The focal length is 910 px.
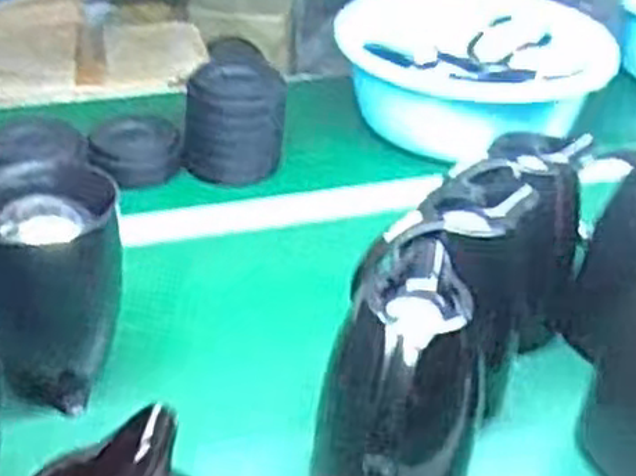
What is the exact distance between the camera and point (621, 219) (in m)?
0.884

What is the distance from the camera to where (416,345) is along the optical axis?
24.35 inches

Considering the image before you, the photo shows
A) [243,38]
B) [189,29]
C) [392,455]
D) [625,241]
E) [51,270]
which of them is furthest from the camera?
[243,38]

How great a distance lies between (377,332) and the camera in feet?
2.122

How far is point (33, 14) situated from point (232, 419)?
1.123 metres

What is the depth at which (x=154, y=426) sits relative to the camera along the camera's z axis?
1.453 feet

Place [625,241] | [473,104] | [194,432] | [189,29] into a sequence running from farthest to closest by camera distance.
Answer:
[189,29] → [473,104] → [194,432] → [625,241]

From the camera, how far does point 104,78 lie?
168.5cm

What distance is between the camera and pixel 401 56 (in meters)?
1.293

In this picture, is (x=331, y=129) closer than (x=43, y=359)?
No

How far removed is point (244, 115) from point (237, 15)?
1.600 m

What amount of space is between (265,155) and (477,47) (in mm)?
360

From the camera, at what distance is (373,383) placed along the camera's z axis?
2.123 feet

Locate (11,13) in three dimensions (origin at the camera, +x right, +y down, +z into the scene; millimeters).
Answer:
(-604, -444, 1774)

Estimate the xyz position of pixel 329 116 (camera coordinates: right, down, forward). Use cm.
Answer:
(1.6, -17.3, 130.8)

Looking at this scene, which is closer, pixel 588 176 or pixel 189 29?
pixel 588 176

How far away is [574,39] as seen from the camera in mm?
1273

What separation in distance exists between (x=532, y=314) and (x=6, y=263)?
0.474 m

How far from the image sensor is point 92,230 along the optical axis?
75.2cm

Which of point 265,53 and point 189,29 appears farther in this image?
point 265,53

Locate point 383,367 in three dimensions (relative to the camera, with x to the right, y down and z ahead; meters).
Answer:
(0.044, 0.088, 0.624)

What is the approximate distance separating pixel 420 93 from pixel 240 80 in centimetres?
28.6

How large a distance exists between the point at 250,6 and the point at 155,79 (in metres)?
1.007
